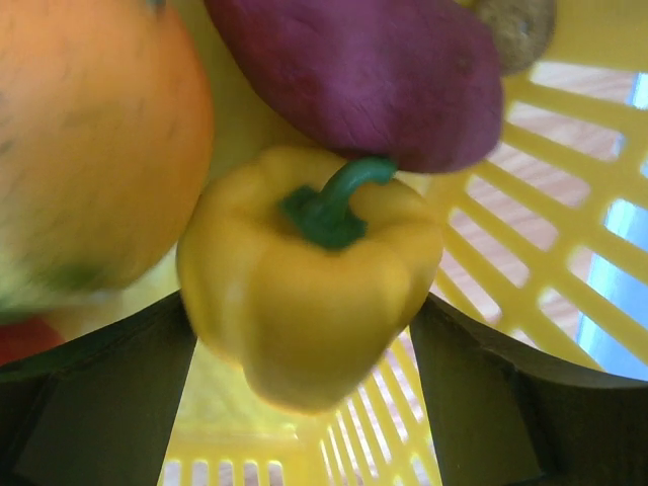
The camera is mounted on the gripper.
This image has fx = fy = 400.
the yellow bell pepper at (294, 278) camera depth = 10 cm
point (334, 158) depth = 12 cm
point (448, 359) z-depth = 10 cm
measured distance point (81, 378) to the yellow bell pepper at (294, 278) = 5 cm
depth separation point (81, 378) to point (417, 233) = 4 cm
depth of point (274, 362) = 10 cm
